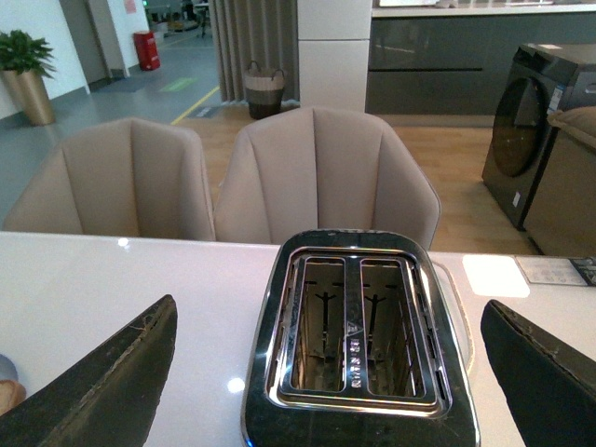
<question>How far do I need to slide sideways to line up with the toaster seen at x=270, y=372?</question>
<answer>1.1 in left, approximately.</answer>
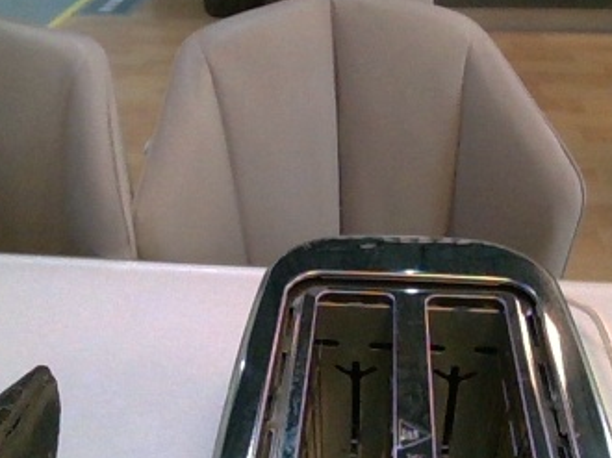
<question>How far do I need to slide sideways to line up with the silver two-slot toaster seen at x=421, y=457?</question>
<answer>1.5 in right, approximately.</answer>
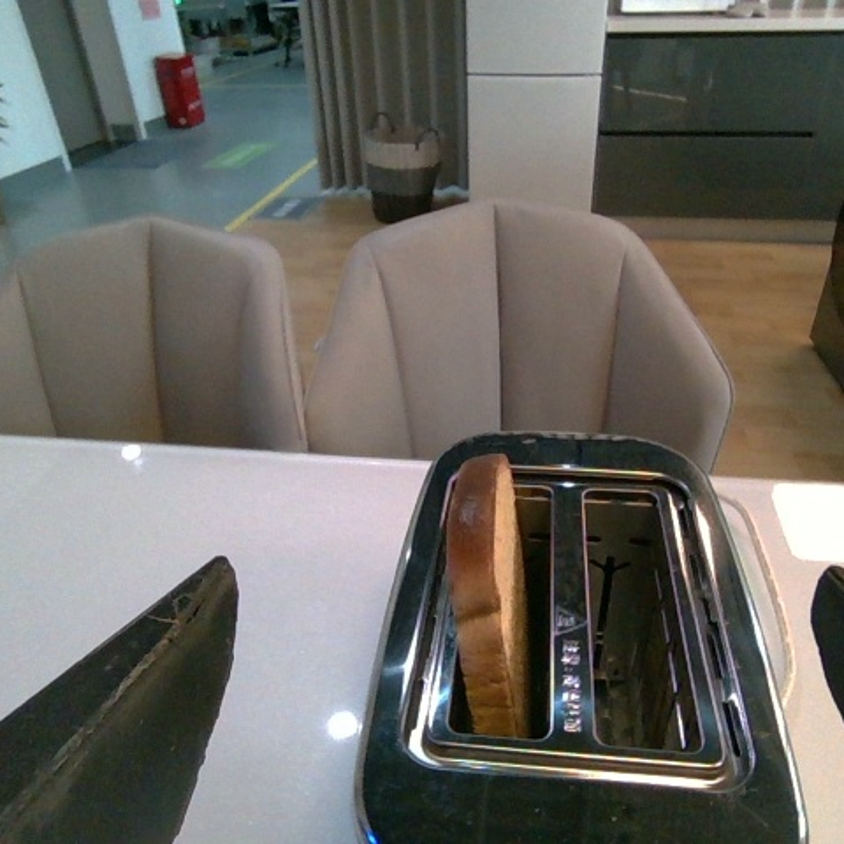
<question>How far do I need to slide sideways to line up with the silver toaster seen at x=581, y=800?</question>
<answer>1.1 in right, approximately.</answer>
